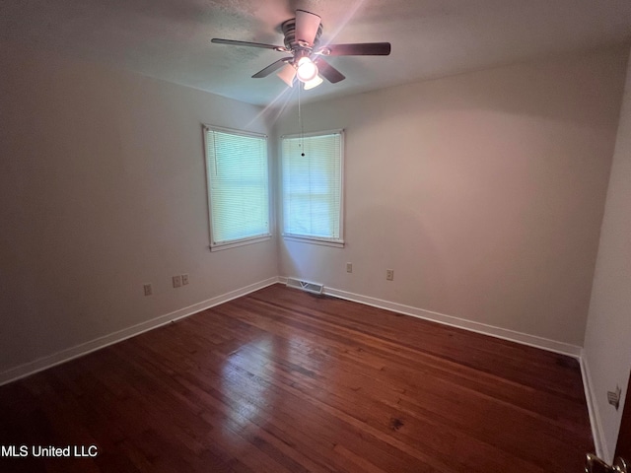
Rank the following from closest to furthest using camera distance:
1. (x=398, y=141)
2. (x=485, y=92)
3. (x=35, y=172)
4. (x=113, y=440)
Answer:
1. (x=113, y=440)
2. (x=35, y=172)
3. (x=485, y=92)
4. (x=398, y=141)

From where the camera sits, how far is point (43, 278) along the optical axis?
228cm

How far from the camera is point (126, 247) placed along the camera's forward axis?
274cm

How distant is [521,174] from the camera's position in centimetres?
249

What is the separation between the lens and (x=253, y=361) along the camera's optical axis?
241 cm

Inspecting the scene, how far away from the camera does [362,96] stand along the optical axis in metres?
3.22

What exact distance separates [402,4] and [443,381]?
2460 millimetres

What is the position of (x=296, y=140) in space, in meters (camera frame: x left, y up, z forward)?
(0.25, 1.27, 3.83)

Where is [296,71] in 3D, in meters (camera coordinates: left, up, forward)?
(0.13, 1.13, 2.00)

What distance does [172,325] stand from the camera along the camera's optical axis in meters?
3.04

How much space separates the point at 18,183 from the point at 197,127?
1.59 metres

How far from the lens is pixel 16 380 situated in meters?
2.19

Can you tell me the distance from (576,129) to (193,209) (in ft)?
11.7

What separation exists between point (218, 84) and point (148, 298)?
2.28 metres

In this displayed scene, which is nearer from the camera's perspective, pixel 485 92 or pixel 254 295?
pixel 485 92

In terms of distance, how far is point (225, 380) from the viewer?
7.09ft

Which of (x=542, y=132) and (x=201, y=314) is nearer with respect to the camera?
(x=542, y=132)

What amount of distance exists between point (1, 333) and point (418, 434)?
296 centimetres

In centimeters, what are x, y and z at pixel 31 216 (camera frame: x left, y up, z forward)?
(213, 15, 218)

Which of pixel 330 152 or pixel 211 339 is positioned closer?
pixel 211 339

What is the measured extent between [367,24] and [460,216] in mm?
1863

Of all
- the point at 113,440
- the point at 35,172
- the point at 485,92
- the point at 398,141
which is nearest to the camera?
the point at 113,440

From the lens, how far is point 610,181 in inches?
83.9
